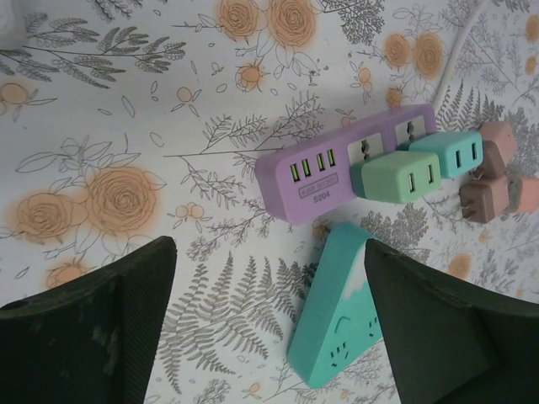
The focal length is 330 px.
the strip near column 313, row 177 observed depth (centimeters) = 23
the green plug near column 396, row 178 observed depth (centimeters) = 21
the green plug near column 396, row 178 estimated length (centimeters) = 6
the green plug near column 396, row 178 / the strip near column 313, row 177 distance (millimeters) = 54
